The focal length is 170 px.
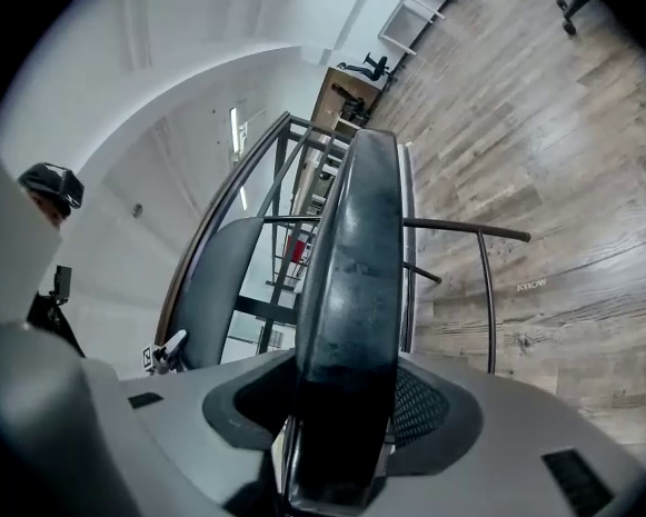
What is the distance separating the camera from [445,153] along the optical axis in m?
0.727

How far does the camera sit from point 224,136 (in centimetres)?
353.8

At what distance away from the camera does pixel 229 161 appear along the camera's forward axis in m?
4.372

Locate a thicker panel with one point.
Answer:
[364, 261]

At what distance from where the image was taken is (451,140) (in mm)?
684

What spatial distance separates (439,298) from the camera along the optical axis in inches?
21.81

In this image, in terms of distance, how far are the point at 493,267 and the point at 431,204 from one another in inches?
19.77

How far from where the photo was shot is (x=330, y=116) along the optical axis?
3763 millimetres

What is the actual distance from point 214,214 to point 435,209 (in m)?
1.046

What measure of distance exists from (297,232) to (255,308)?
0.385m

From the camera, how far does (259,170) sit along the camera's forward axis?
18.980ft

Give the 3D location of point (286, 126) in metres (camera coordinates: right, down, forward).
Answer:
(-0.287, -0.977, 1.073)

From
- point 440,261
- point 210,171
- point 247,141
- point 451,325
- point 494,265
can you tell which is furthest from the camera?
point 247,141

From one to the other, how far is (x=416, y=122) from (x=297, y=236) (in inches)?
58.05

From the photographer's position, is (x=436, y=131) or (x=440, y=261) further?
(x=436, y=131)

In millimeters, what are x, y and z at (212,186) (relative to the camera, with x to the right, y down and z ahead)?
(-3090, -2027, 4158)

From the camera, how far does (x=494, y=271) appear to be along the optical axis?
1.205 ft

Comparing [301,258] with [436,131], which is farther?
[301,258]
